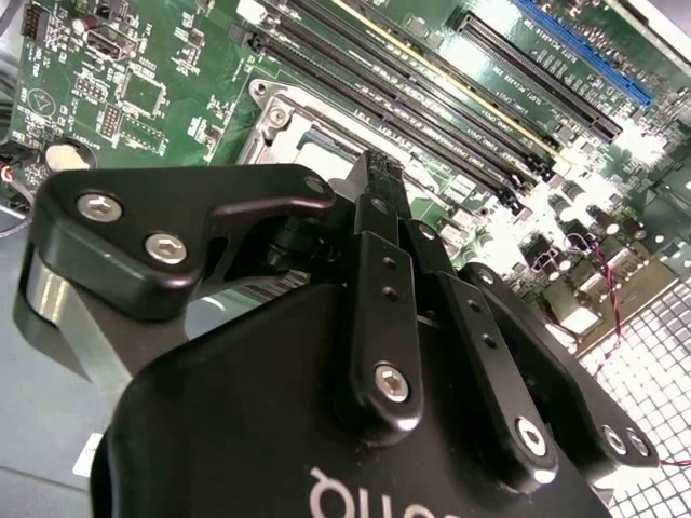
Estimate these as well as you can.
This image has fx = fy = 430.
<question>Is the point at x=615, y=324 further away from the camera than the point at x=104, y=191? (yes/no)</question>
<answer>yes</answer>
<question>Is the point at x=271, y=311 further away from the camera than the point at x=224, y=160? (yes/no)</question>
<answer>no</answer>
<question>Is the point at x=498, y=335 further away from the camera than the point at x=461, y=146? (yes/no)</question>
<answer>no</answer>
<question>If you stretched a string from the point at x=271, y=311 straight to the point at x=104, y=191, how long would it be?</question>
<answer>3.7 cm</answer>
<question>What is the depth value of the point at x=188, y=138?</question>
<answer>20.8 cm</answer>
<question>Estimate the true distance between the point at x=188, y=138 and the point at x=498, y=335.</question>
<answer>17.4 cm</answer>
